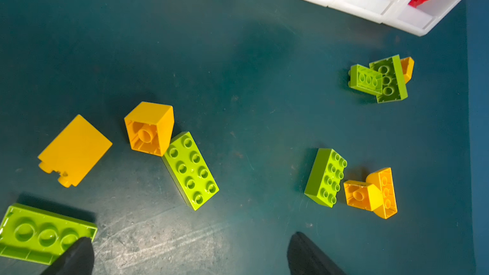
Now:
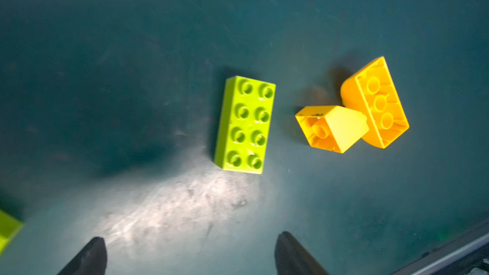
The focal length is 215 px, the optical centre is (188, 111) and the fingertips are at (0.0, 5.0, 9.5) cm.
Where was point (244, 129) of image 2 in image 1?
[331, 178]
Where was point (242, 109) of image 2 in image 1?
[332, 167]
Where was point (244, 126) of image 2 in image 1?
[330, 176]
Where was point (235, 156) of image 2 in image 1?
[324, 191]
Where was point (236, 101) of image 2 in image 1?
[330, 161]
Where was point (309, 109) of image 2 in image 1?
[353, 181]
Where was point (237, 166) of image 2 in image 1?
[323, 197]
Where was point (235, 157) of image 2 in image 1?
[324, 191]
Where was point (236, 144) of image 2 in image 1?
[325, 185]
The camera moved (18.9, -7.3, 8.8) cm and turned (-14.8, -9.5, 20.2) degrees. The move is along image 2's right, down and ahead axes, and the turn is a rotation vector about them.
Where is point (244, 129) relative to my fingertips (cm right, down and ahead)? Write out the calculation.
Same point in image 1: (331, 178)
Lens distortion: small
Corrected for the turn = (331, 178) rotated by (14.8, 9.5, -20.2) degrees = (393, 61)
Parallax in x = 393 − 244 = 149 px
Pixels from centre = 393 − 188 = 205 px
Depth = (focal length × move right − pixels from centre × move ahead) / parallax = (215 × 18.9 − 205 × 8.8) / 149 = (4063.5 − 1804) / 149 = 2259.5 / 149 = 15.2 cm
Right of the camera = (x − centre x) × depth / focal length = (244 − 188) × 15.2 / 215 = 4.0 cm
Down from the camera = (y − centre y) × depth / focal length = (129 − 111) × 15.2 / 215 = 1.3 cm
From the fingertips = (right, down, depth) − fingertips = (4.0, 1.3, 15.2) − (0.0, 5.0, 9.5) = (4.0, -3.7, 5.7) cm
Is that point where the fingertips would close? no
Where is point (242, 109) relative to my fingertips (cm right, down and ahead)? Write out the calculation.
Same point in image 1: (332, 167)
Lens distortion: small
Corrected for the turn = (332, 167) rotated by (14.8, 9.5, -20.2) degrees = (392, 48)
Parallax in x = 392 − 242 = 150 px
Pixels from centre = 392 − 188 = 204 px
Depth = (focal length × move right − pixels from centre × move ahead) / parallax = (215 × 18.9 − 204 × 8.8) / 150 = (4063.5 − 1795.2) / 150 = 2268.3 / 150 = 15.1 cm
Right of the camera = (x − centre x) × depth / focal length = (242 − 188) × 15.1 / 215 = 3.8 cm
Down from the camera = (y − centre y) × depth / focal length = (109 − 111) × 15.1 / 215 = -0.1 cm
From the fingertips = (right, down, depth) − fingertips = (3.8, -0.1, 15.1) − (0.0, 5.0, 9.5) = (3.8, -5.1, 5.6) cm
Is that point where the fingertips would close? no
